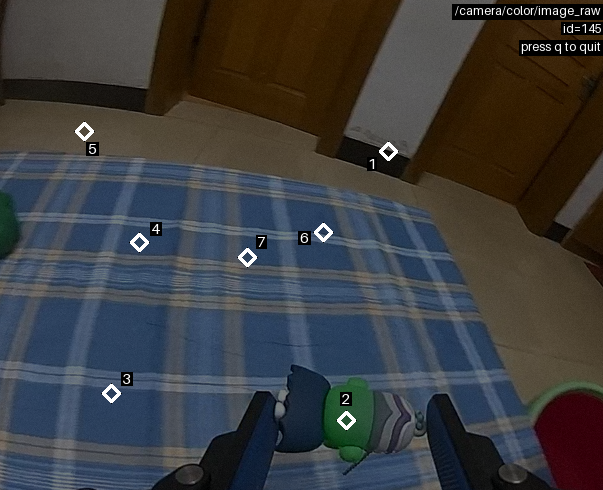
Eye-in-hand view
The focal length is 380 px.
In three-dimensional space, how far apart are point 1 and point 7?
~162.5 cm
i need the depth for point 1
~180.0 cm
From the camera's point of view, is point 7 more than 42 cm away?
no
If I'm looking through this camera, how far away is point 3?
~19.5 cm
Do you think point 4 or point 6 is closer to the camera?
point 4
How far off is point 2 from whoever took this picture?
~10.7 cm
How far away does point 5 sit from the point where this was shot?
~149.7 cm
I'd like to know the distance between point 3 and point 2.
~15.9 cm
